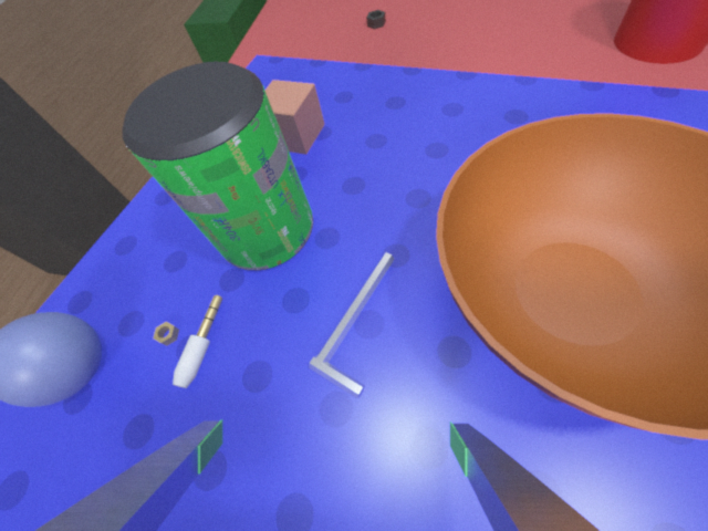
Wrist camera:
### Verify: the block at 297,113 has smaller depth from the camera than the hex key at 342,331.
no

### From the camera's point of view, is the plug at 196,347 more than 10 centimeters away?
yes

### Given the can at 222,162 and the nut at 162,332, return the one closer to the camera.
can

### what is distance between the nut at 162,332 and the ball at 47,358
(in centimetres) Digits only.
5.8

### How far does the camera sit from the spot at pixel 257,270, in centimetres? Digits only.
24.4

### Which is at less depth: the spot at pixel 489,65 or the ball at 47,358?
ball at 47,358

### Give the 3D distance separating the block at 297,113 and the hex key at 342,331. (in centimetres) Digits only.
17.5

